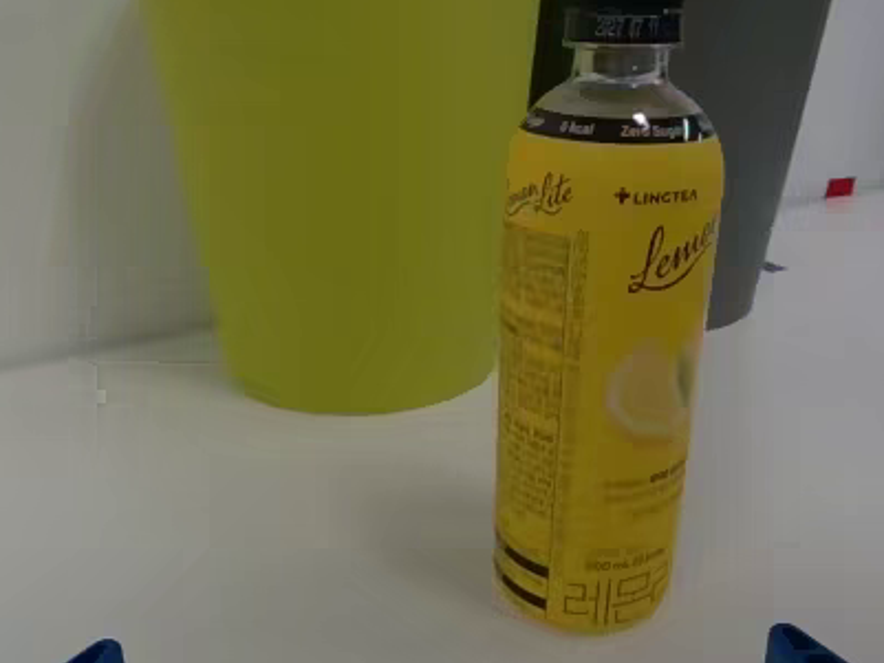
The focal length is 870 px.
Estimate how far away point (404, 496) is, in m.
0.37
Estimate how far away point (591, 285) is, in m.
0.24
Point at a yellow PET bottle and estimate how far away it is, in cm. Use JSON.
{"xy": [605, 364], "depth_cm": 24.6}
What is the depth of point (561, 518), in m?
0.27
